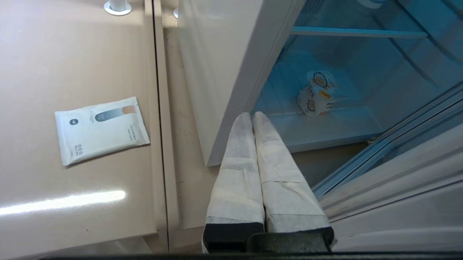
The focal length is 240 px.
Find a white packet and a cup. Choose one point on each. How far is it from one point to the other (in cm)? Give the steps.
White packet: pixel (101, 128), depth ≈ 38.7 cm
Cup: pixel (318, 95), depth ≈ 38.7 cm
Difference across the image ≈ 36.2 cm
Depth difference = 38.7 - 38.7 = 0.0 cm
Straight-line distance = √(difference across the image² + depth difference²) = √(36.2² + 0.0²) = 36.2 cm
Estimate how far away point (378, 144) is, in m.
0.458
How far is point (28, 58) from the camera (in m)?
0.433
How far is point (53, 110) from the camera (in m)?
0.389
